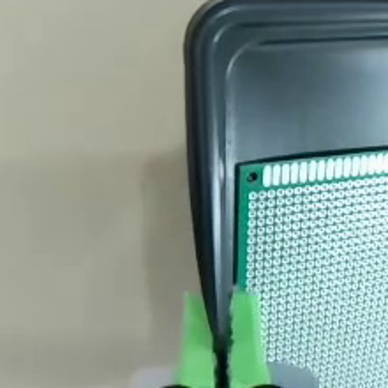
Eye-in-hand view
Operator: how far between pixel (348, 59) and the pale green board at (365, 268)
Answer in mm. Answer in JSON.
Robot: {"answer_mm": 58}
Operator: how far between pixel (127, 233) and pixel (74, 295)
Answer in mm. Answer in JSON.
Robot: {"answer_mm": 30}
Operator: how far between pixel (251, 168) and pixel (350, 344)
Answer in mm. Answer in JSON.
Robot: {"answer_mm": 67}
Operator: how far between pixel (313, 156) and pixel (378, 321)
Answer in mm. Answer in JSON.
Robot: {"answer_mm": 58}
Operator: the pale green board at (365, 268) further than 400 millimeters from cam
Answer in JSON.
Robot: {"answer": false}
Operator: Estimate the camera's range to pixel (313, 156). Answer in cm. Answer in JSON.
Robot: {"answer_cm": 14.7}
